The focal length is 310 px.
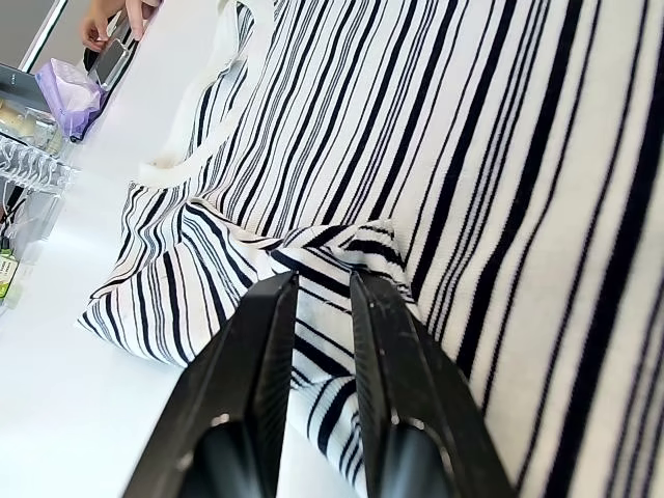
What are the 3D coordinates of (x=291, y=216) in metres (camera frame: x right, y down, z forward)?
(-0.020, -0.023, 0.145)

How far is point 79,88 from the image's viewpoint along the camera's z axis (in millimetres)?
544

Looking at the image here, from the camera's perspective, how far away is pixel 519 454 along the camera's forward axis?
6.5 centimetres

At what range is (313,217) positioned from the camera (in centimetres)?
13.5

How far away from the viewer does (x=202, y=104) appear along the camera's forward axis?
242 mm

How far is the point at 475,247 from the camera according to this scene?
0.286 feet

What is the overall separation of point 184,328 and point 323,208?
8.2cm

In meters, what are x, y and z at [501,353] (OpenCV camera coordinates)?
(0.039, 0.021, 0.074)

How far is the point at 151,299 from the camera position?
156mm

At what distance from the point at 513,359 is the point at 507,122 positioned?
68 mm

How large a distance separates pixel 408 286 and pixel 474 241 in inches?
0.90

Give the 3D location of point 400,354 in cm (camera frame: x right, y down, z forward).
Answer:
(1.3, 1.8, 6.3)

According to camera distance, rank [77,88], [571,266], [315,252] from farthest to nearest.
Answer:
1. [77,88]
2. [315,252]
3. [571,266]

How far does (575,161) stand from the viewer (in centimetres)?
7.6

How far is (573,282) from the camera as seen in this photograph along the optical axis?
0.069m

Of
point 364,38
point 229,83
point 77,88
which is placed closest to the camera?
point 364,38

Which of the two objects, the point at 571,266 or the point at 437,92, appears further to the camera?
the point at 437,92

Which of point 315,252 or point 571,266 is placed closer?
point 571,266

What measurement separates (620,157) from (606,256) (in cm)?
2.3

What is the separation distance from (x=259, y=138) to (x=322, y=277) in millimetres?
120

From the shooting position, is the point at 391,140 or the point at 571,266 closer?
the point at 571,266

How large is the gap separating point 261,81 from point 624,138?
19.7cm

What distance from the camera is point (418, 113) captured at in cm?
11.7
